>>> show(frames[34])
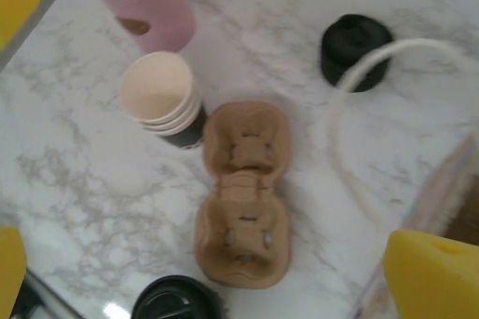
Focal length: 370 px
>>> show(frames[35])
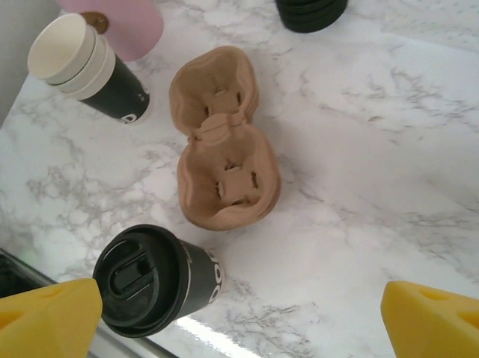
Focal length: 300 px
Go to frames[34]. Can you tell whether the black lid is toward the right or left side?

Right.

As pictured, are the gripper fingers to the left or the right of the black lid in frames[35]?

Right.

